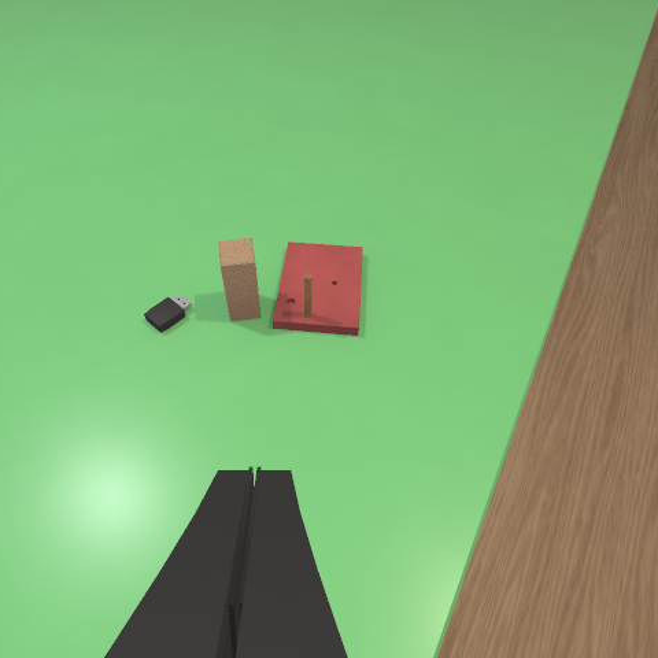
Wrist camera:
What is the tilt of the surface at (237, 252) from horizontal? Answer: Approx. 0°.
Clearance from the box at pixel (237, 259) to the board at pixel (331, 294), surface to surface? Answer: Approx. 0.4 in.
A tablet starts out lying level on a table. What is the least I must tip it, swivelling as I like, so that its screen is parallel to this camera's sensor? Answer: Approx. 40°.
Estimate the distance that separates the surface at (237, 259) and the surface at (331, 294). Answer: Approx. 3.2 in.
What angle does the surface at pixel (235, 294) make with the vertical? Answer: Approx. 0°.
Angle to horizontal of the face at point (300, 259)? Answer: Approx. 0°.
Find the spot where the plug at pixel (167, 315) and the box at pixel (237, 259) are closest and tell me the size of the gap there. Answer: Approx. 1.1 in.
